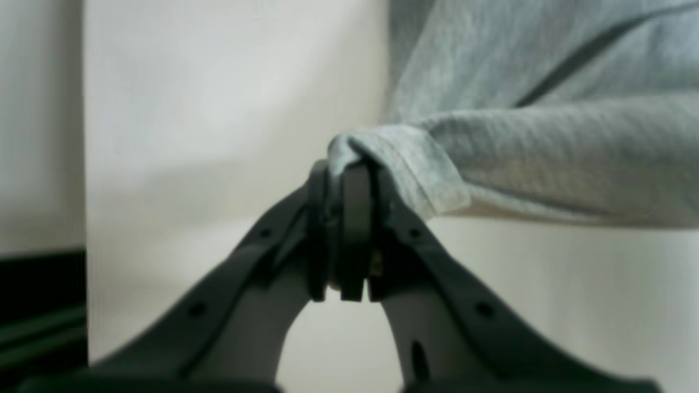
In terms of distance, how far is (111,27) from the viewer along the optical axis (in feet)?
0.93

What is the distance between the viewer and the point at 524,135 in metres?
0.17

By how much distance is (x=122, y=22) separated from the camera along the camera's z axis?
0.28 meters

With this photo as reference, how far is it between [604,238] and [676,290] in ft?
0.15

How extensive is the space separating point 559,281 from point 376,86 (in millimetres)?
167

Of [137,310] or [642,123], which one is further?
[137,310]

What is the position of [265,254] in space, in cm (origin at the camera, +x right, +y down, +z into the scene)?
(-2.0, 1.4, 7.7)

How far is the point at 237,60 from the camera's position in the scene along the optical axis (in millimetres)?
259

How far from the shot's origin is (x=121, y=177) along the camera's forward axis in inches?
10.65

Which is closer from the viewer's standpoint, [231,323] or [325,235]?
[231,323]

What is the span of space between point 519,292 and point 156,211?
10.70 inches

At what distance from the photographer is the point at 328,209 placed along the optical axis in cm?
10.0

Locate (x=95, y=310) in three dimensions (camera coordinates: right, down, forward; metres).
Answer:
(-0.212, 0.095, 0.269)

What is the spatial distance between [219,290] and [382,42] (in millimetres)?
207

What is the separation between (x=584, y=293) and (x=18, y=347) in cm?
117.7

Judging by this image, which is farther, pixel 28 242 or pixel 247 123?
pixel 28 242

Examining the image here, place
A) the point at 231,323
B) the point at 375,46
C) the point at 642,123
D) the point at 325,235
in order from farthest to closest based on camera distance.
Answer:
the point at 375,46 → the point at 642,123 → the point at 325,235 → the point at 231,323

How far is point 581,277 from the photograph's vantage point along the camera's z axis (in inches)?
7.56

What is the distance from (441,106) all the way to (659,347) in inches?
7.14

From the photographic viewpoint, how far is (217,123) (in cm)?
26.0

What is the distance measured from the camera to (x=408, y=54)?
21.8 cm

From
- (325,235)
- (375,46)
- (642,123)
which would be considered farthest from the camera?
(375,46)

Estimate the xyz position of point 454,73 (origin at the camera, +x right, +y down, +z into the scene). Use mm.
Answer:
(60, -71, 190)
